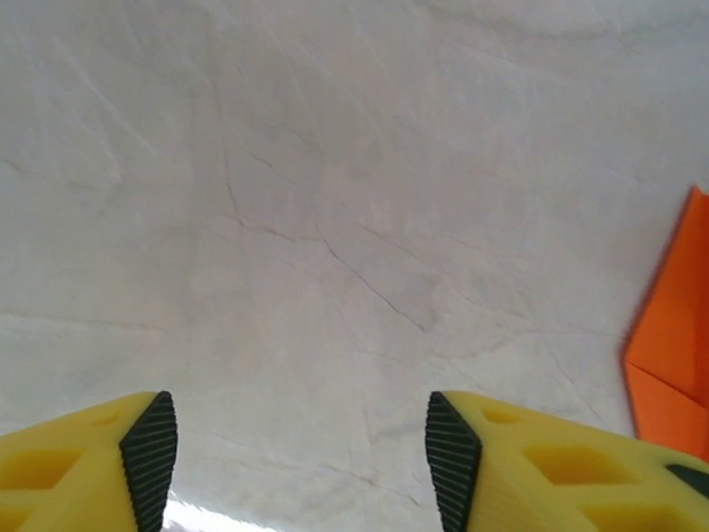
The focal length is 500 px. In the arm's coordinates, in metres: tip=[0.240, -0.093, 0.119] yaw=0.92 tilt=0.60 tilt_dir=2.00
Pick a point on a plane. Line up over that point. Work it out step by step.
Plane: at (674, 343)
Going straight down, the gripper lands at: (214, 337)
Gap right in the image ≈ 0.234 m
Gap up in the image ≈ -0.014 m
Image right, in the arm's axes = (cos(yaw), sin(yaw)) = (cos(0.92), sin(0.92)) = (0.606, 0.796)
Image up, in the arm's axes = (-sin(yaw), cos(yaw)) = (-0.796, 0.606)
Move = gap right × image right + gap up × image up = 0.234 × (0.606, 0.796) + (-0.014) × (-0.796, 0.606) = (0.153, 0.178) m
Target = tip + move = (0.240, -0.093) + (0.153, 0.178) = (0.393, 0.085) m
Distance to move = √(0.153² + 0.178²) = 0.235 m
Lined up before moving (within 0.02 m)? 0.235 ≥ 0.02, so no
